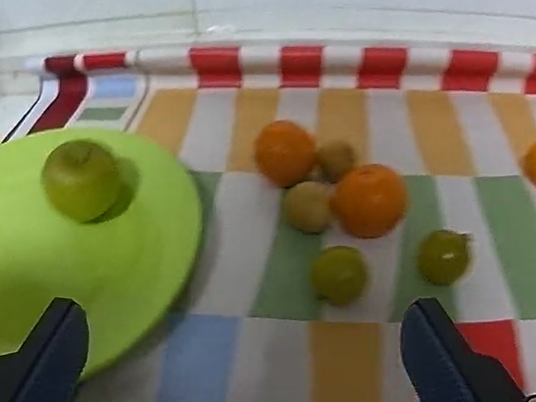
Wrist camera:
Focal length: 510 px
The physical width of the orange fruit at pixel column 372, row 193 comes out to 4.3 cm.
The range from the camera to the orange fruit at pixel column 372, row 193 is 27.0 cm.
